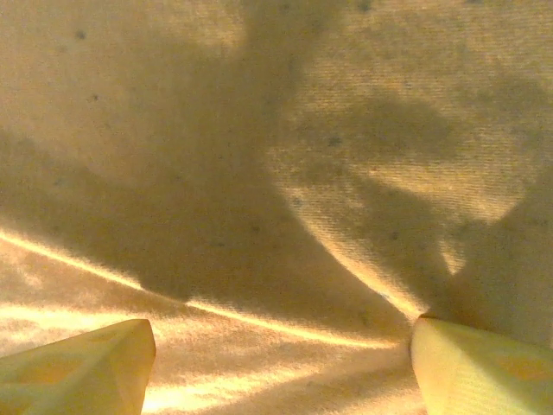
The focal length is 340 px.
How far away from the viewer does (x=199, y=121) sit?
0.09 metres

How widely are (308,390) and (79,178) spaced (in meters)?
0.10

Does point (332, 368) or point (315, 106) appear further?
point (332, 368)

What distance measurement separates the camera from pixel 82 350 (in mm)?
72

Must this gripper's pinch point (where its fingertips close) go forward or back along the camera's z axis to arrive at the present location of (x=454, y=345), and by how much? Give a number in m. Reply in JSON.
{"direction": "back", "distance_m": 0.020}

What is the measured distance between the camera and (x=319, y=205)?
0.08 m

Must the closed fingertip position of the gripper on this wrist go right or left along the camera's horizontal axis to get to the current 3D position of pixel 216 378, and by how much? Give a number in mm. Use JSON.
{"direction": "left", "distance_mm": 21}

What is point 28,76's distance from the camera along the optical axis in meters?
0.09

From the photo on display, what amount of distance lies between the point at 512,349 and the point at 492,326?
19mm

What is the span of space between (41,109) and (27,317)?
2.68 inches

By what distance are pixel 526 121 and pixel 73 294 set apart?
131 mm

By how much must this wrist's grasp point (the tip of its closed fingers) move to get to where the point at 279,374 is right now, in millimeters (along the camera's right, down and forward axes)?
(-1, 17, 13)

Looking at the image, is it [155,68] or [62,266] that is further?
[62,266]

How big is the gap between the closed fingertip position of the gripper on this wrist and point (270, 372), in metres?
0.02

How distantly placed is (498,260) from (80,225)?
0.371 feet

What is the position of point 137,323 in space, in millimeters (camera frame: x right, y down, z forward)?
(-36, 29, 85)

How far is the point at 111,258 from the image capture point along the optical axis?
0.320 feet

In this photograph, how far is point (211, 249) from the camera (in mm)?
95

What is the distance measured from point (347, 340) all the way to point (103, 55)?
99mm

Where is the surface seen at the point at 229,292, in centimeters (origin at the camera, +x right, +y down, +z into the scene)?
(-1.4, 2.3, 9.5)

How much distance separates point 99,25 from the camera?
8.1 centimetres

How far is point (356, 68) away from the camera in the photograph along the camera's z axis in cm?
7.5

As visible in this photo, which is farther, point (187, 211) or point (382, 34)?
point (187, 211)

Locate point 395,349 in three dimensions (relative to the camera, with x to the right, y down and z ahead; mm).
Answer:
(34, 40, 96)

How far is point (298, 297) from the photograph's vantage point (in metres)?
0.09
